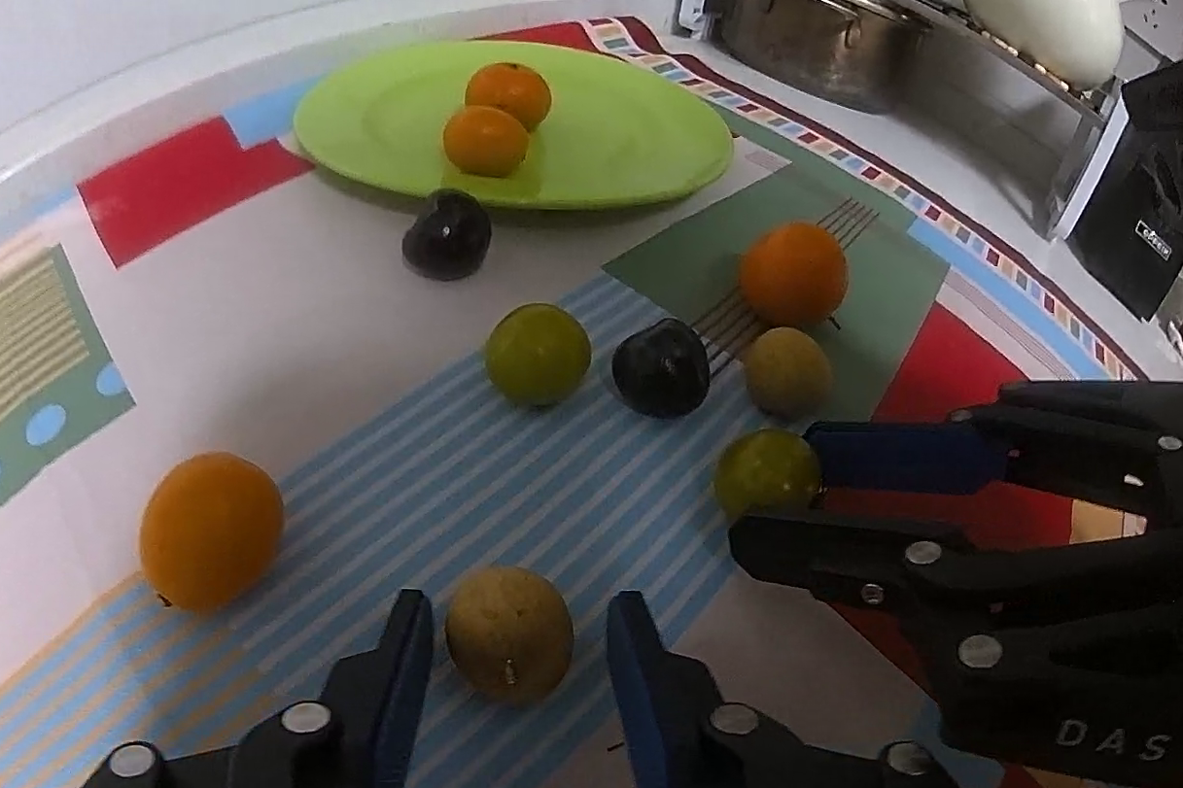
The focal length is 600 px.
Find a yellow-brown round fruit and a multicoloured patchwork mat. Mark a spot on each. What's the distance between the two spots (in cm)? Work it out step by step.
Yellow-brown round fruit: at (508, 634), depth ≈ 10.7 cm
Multicoloured patchwork mat: at (39, 339), depth ≈ 17.2 cm
Difference across the image ≈ 19.9 cm
Depth difference = 17.2 − 10.7 = 6.5 cm
Total distance = √(difference across the image² + depth difference²) = √(19.9² + 6.5²) = 20.9 cm
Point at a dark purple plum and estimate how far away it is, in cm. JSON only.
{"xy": [446, 235], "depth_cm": 18.2}
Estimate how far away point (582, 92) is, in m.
0.30
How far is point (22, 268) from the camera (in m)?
0.19
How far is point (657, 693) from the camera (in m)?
0.09
